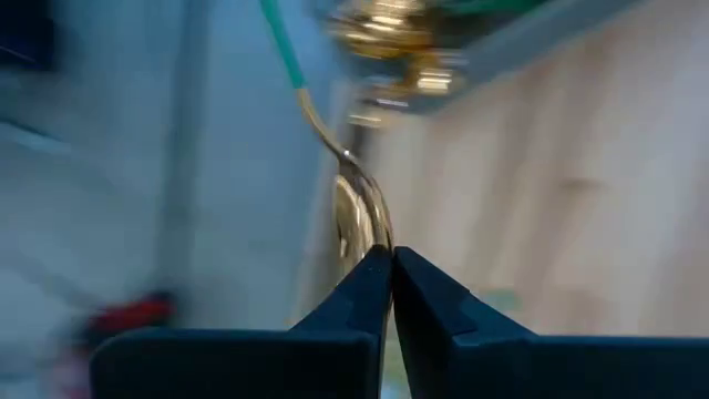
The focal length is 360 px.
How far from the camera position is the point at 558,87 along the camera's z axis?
0.318 m

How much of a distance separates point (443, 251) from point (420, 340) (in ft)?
1.031

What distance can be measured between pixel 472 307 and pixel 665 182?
13.01 inches

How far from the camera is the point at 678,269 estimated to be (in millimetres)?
299

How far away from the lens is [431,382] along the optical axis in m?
0.068

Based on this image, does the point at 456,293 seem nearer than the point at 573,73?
Yes

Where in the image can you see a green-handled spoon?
(352, 200)

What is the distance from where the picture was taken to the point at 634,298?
315 millimetres

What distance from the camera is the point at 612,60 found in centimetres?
30.0

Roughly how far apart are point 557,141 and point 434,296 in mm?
311

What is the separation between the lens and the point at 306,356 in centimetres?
3.4

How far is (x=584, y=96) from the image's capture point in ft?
1.022

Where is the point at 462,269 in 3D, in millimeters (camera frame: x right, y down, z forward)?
(109, 69, 372)

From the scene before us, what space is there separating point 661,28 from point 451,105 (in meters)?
0.173

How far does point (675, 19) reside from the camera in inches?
11.07

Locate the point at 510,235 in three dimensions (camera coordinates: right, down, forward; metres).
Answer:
(0.149, 0.032, 0.350)

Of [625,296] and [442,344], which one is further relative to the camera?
[625,296]

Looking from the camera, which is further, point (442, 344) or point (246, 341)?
point (442, 344)
